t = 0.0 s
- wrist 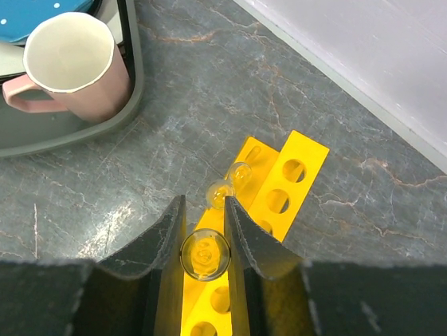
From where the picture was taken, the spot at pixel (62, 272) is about 0.033 metres away.
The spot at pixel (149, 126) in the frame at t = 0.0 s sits 0.382 metres from the camera.
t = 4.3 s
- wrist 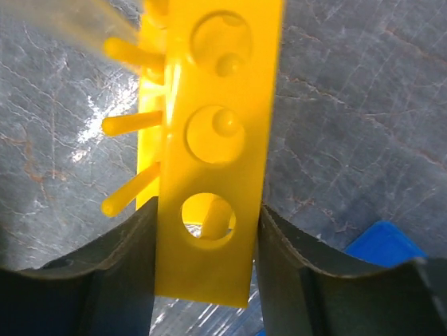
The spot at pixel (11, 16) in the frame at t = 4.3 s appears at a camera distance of 0.193 metres.
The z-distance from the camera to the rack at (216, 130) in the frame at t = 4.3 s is 0.117 metres.
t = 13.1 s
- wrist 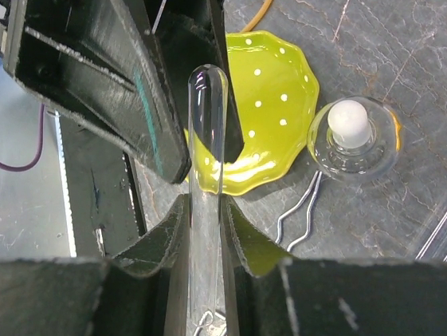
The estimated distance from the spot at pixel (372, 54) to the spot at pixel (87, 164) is 0.403 metres.
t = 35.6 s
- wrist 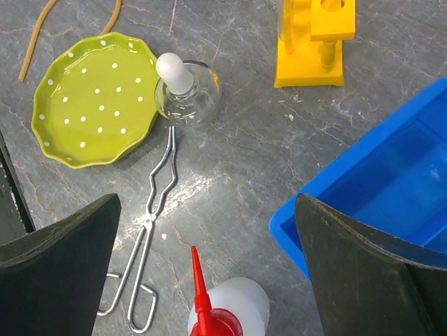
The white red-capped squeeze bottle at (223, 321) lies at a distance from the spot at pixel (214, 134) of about 0.227 metres.
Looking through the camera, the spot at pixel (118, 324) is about 0.349 metres away.
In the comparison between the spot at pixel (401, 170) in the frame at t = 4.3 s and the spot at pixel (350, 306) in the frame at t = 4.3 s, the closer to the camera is the spot at pixel (350, 306) in the frame at t = 4.3 s.
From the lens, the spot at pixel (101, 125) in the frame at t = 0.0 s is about 0.314 metres away.
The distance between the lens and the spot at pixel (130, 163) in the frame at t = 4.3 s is 0.210 metres.
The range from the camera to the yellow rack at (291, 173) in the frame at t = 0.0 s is 0.292 metres.
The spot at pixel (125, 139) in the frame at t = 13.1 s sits 0.121 metres from the camera.
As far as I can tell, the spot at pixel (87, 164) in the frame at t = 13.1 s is 0.464 metres from the camera.
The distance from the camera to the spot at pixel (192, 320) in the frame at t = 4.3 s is 0.232 metres.
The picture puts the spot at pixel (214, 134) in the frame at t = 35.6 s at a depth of 0.381 metres.
